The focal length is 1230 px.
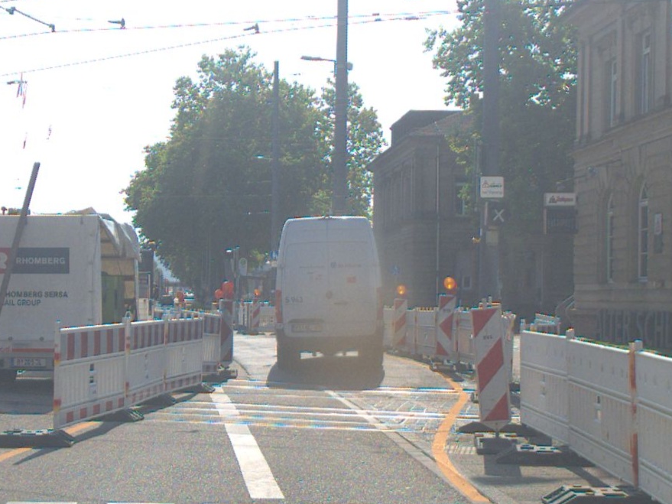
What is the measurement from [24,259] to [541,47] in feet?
151

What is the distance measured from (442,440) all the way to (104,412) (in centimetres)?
350

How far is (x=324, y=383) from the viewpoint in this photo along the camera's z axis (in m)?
19.7

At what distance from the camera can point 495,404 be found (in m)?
11.9

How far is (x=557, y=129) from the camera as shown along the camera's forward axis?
59450 millimetres

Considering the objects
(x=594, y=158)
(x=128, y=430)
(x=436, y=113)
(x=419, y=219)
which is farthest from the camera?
(x=436, y=113)

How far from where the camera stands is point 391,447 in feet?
38.4

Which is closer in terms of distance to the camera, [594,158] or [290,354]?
[290,354]

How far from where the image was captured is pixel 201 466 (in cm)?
1041

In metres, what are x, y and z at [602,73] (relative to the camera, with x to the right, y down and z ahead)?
(8.33, -5.32, 39.90)

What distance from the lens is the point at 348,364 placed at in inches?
884

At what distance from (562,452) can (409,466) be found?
4.37ft

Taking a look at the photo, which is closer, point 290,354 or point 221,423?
point 221,423

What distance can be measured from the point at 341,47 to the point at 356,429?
28.7 meters

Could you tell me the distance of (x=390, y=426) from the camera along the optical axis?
1353 centimetres

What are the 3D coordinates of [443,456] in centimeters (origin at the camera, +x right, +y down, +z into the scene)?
(95, 174, 1107)

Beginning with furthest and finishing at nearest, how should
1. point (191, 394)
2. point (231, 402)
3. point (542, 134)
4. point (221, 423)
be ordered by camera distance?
point (542, 134) > point (191, 394) > point (231, 402) > point (221, 423)

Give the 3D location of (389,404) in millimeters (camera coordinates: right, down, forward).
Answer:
(683, 1869, 15928)

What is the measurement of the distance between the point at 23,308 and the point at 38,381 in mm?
3115

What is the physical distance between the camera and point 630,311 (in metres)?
34.0

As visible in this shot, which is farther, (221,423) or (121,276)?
(121,276)

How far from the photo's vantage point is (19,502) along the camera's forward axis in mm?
8470

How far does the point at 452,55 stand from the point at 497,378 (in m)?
54.9
